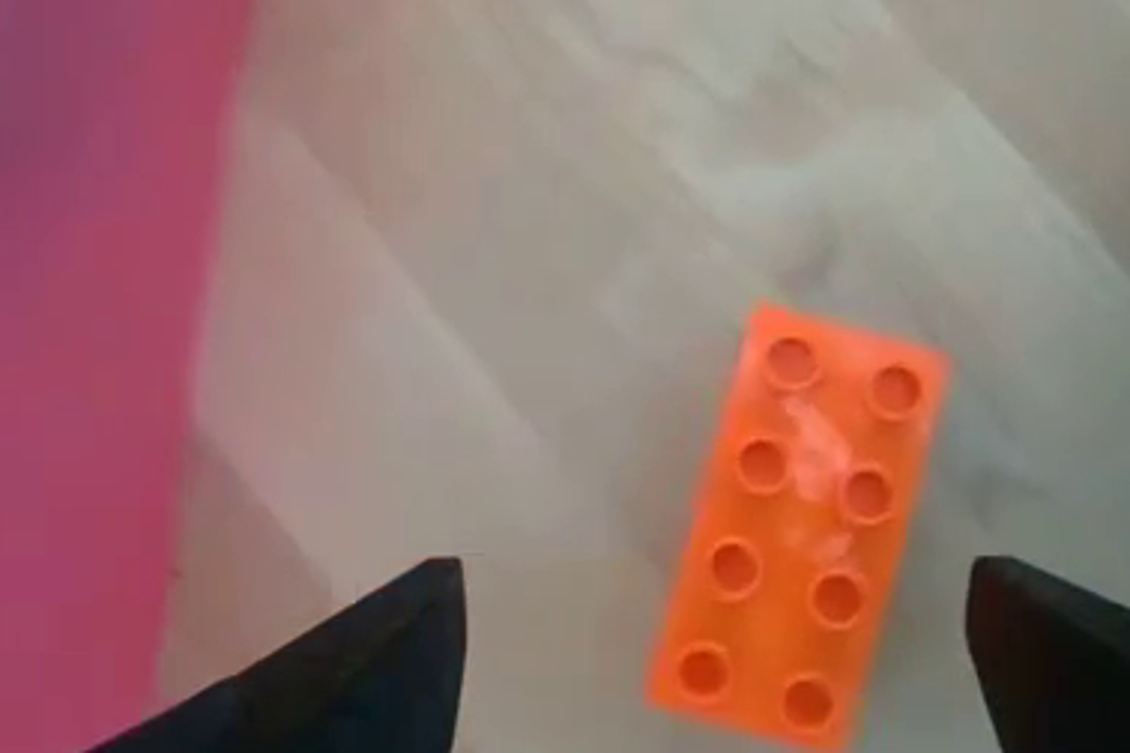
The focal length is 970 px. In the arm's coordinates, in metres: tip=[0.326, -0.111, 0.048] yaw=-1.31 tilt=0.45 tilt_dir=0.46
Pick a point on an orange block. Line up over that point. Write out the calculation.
Orange block: at (814, 527)
Going straight down, the gripper lands at: (717, 575)
Gap right in the image ~ 0.015 m
Gap up in the image ~ 0.007 m
Image right, in the arm's axes = (cos(yaw), sin(yaw)) = (cos(-1.31), sin(-1.31)) = (0.258, -0.966)
Image up, in the arm's axes = (-sin(yaw), cos(yaw)) = (0.966, 0.258)
Move = gap right * image right + gap up * image up = 0.015 * (0.258, -0.966) + 0.007 * (0.966, 0.258) = (0.011, -0.013) m
Target = tip + move = (0.326, -0.111) + (0.011, -0.013) = (0.337, -0.124) m
Length of the move = sqrt(0.011**2 + (-0.013)**2) = 0.017 m
Lined up already (within 0.02 m)? 0.017 < 0.02, so yes
